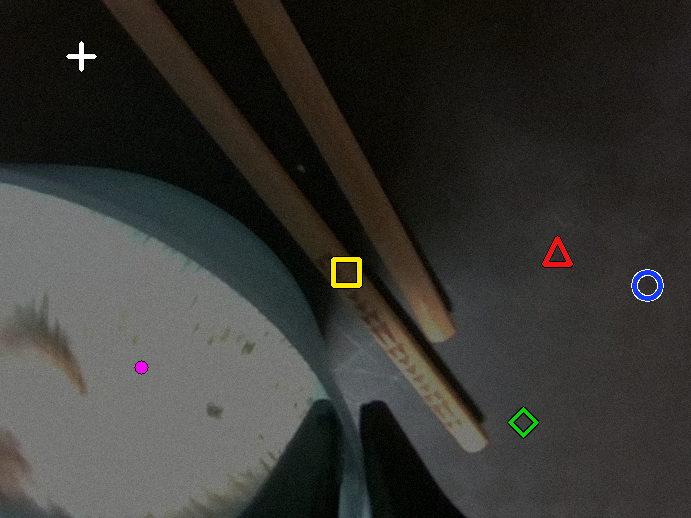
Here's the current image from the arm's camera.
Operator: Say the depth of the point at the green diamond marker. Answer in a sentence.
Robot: It's about 0.130 m away.
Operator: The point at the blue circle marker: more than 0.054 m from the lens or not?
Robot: Yes
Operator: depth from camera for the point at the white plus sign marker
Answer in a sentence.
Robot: It's 0.089 m away.
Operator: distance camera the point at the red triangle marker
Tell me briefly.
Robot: Somewhere near 0.109 m.
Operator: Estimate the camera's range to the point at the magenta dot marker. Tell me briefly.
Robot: About 0.111 m from the camera.
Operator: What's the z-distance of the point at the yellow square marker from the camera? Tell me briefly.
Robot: 0.106 m or so.
